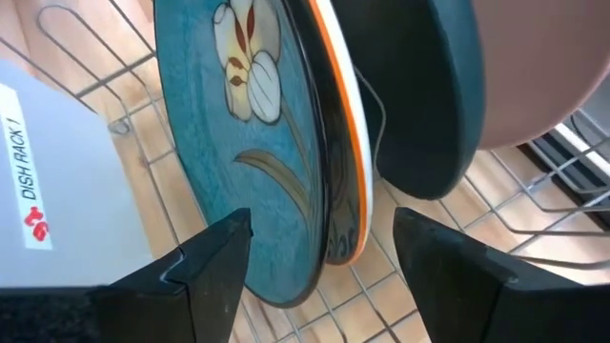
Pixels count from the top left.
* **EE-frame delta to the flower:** left 4 cm, up 7 cm, forward 6 cm
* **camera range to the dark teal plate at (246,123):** 17 cm
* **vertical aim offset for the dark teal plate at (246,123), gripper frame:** up 2 cm
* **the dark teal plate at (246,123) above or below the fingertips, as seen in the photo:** above
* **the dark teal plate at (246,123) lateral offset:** left 4 cm
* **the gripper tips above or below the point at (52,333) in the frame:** above
